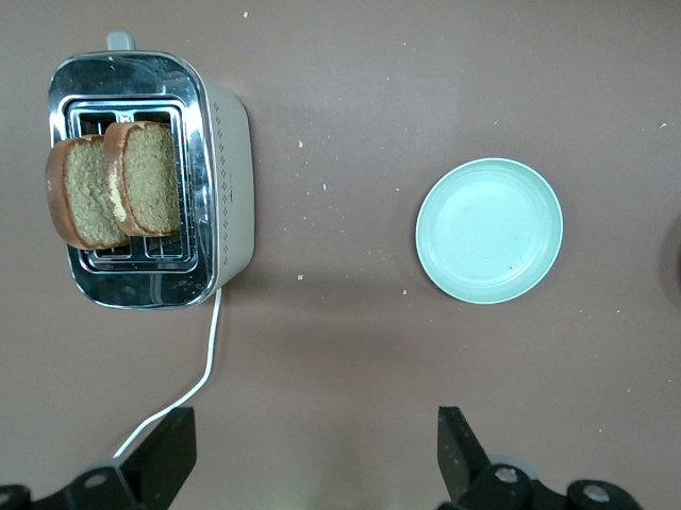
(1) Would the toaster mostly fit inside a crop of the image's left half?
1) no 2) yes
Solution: 2
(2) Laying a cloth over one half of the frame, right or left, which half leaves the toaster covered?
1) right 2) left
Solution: 2
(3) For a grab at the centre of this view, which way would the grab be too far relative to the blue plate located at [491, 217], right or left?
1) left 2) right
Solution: 1
